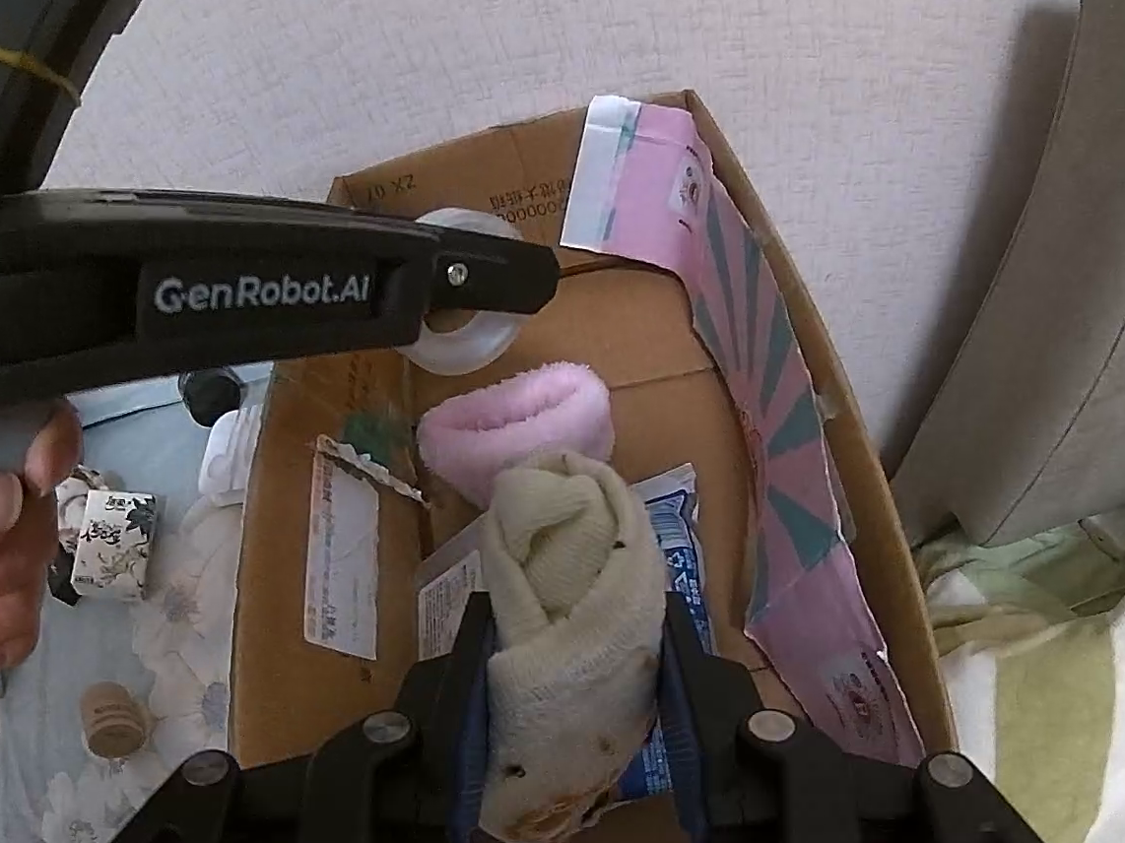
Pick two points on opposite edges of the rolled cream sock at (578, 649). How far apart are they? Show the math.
Physical span ≈ 2.9 cm
Edges: (494, 649), (660, 649)
Span in pixels = 660 - 494 = 166 px
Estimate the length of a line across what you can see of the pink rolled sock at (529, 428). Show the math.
Physical span ≈ 7.0 cm
Edges: (427, 468), (609, 398)
Span in pixels = √((609 - 427)² + (468 - 398)²) = 195 px
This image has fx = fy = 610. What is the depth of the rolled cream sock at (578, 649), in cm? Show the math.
Depth = focal length · physical span / span in pixels = 610 · 2.9 / 166 = 10.7 cm
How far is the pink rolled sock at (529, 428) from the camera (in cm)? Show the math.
Depth = focal length · physical span / span in pixels = 610 · 7.0 / 195 = 21.9 cm
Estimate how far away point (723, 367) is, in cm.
24.4
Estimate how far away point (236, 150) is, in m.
0.23
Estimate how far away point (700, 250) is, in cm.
24.2
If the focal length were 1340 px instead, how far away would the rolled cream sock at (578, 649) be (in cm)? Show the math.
Depth = focal length · physical span / span in pixels = 1340 · 2.9 / 166 = 23.4 cm
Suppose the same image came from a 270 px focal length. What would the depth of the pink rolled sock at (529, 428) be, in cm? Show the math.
Depth = focal length · physical span / span in pixels = 270 · 7.0 / 195 = 9.7 cm
